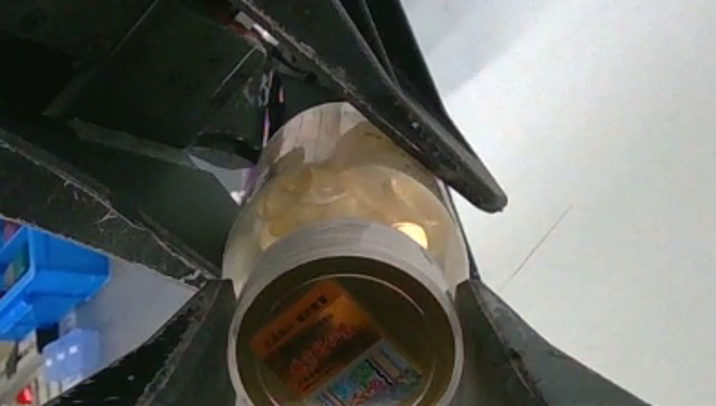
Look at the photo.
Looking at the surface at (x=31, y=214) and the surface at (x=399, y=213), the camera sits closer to the surface at (x=399, y=213).
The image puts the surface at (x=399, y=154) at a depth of 6.6 inches.
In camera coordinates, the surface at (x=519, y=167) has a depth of 18.4 inches.
